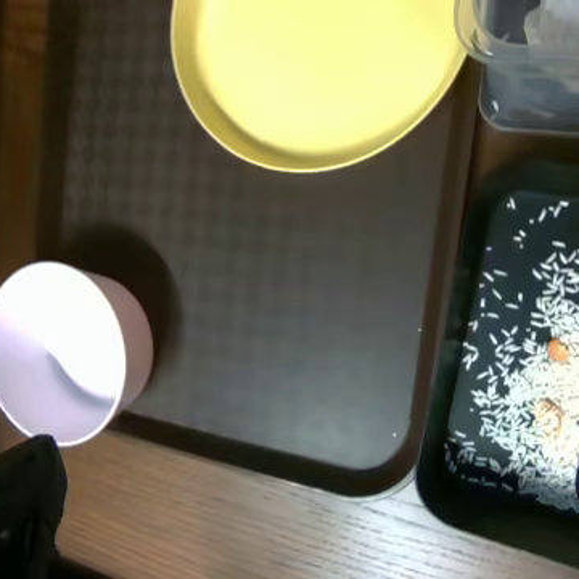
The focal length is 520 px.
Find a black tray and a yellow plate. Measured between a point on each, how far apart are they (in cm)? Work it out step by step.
Black tray: pixel (505, 517), depth ~ 28.2 cm
Yellow plate: pixel (312, 78), depth ~ 31.4 cm
Gap across the image ~ 27.2 cm
Depth gap = 31.4 - 28.2 = 3.2 cm
Straight-line distance = sqrt(gap across the image**2 + depth gap**2) = sqrt(27.2**2 + 3.2**2) = 27.4 cm
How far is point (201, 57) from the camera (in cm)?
33.2
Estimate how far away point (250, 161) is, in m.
0.314
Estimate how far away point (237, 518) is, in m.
0.346
